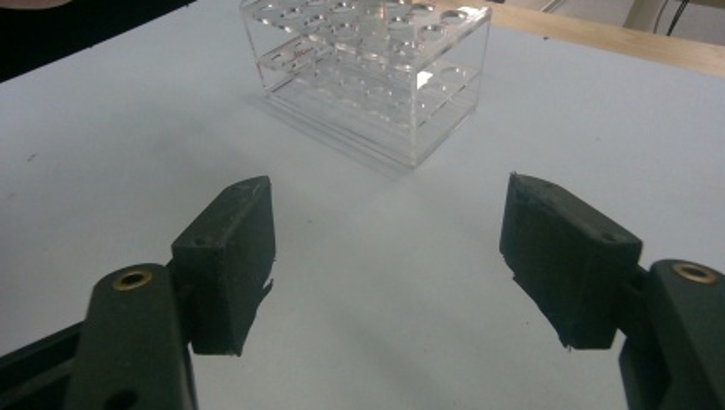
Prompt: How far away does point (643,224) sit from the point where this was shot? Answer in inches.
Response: 8 in

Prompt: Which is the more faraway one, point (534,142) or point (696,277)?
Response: Point (534,142)

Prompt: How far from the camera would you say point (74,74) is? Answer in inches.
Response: 14 in

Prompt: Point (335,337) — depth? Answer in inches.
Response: 7 in

